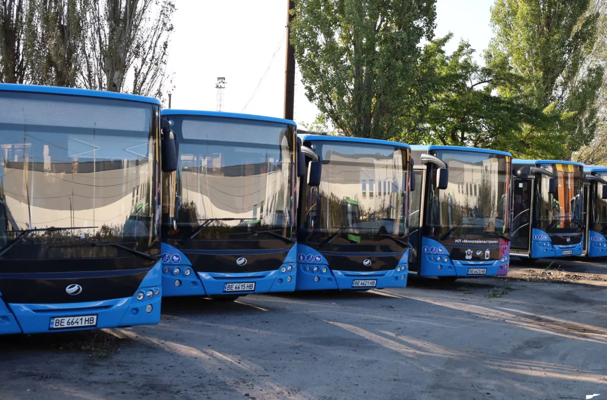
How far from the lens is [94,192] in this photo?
8762mm

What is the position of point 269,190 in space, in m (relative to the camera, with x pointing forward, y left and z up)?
(12.13, 0.52, 0.15)

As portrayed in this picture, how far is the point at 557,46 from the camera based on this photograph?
3420 cm

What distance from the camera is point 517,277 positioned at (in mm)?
19627

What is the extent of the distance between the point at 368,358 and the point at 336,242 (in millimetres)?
4954

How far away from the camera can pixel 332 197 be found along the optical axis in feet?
45.7

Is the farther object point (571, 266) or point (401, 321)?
point (571, 266)

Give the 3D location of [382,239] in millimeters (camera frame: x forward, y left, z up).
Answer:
(14212, -1412, -703)

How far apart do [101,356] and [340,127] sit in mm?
15232

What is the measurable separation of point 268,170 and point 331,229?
2184 mm

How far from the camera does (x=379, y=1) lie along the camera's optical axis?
2248 cm

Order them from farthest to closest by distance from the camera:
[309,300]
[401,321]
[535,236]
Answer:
[535,236], [309,300], [401,321]

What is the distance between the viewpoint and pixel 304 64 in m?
22.7

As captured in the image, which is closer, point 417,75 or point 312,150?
point 312,150

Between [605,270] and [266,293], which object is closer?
[266,293]

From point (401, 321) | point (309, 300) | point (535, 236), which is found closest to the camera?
point (401, 321)

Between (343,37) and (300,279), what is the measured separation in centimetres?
1091

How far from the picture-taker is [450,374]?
27.4 ft

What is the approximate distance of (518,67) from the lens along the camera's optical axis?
115ft

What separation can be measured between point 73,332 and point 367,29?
569 inches

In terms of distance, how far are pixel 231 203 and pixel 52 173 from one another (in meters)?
3.71

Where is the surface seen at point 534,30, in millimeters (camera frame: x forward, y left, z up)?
(34551, -10060, 7387)

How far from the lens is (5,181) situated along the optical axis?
8.26 metres
